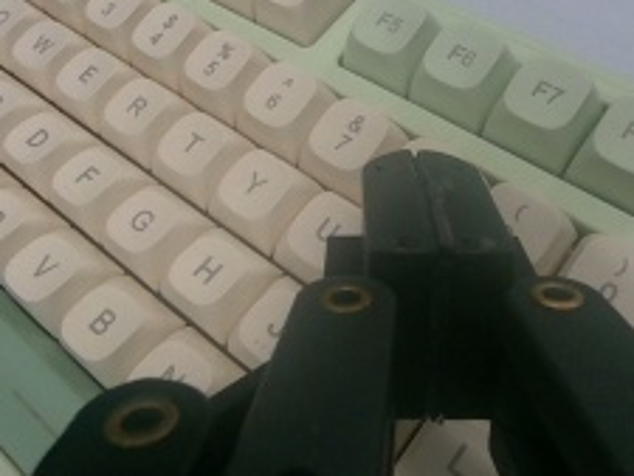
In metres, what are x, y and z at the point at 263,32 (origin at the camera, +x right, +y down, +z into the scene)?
(-0.013, -0.050, 0.148)

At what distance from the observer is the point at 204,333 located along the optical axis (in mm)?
117

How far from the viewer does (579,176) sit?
0.366 ft

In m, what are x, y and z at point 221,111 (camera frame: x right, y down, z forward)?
(-0.021, -0.028, 0.136)

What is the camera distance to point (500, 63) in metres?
0.118

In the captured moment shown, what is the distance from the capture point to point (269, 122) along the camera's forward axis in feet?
0.420

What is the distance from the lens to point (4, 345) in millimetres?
120

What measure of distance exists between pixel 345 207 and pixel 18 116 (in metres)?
0.083

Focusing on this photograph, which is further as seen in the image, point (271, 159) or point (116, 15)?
point (116, 15)

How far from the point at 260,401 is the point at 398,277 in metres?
0.027

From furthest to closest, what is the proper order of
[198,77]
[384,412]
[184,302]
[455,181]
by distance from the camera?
1. [198,77]
2. [184,302]
3. [455,181]
4. [384,412]

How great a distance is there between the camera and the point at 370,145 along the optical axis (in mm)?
119

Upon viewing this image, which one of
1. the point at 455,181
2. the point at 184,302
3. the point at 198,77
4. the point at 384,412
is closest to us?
the point at 384,412

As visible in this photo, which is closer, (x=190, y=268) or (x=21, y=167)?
(x=190, y=268)

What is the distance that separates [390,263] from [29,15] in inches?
5.26

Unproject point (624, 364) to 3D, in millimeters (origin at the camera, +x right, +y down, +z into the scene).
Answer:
(31, 13, 59)

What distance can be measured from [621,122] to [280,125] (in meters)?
0.066

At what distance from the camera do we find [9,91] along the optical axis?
151 millimetres

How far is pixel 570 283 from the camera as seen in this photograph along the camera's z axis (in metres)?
0.073

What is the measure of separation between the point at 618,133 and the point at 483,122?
1.04 inches

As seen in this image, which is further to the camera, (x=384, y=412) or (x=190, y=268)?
(x=190, y=268)

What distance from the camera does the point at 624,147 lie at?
0.105 metres

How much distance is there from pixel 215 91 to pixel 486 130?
0.059 meters
